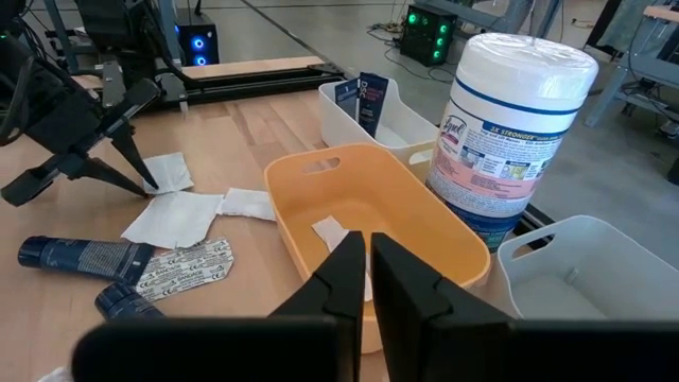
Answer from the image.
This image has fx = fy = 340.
<question>Pixel x=494, y=20 further away than pixel x=310, y=201? Reply YES or NO.</question>
<answer>YES</answer>
<question>Pixel x=436, y=27 further away than pixel x=514, y=175? Reply YES or NO.</question>
<answer>YES</answer>
<question>Pixel x=599, y=225 further away than pixel x=20, y=220? Reply YES or NO.</question>
<answer>NO</answer>
<question>Looking at this photo, what's the depth of pixel x=390, y=189, in centimeters?</question>
<answer>Pixel x=390, y=189 is at a depth of 38.9 centimeters.</answer>
<question>Find the distance between pixel x=514, y=175 and pixel x=310, y=201. Give it in centimeters.</question>
<answer>Pixel x=514, y=175 and pixel x=310, y=201 sit about 21.4 centimeters from each other.</answer>
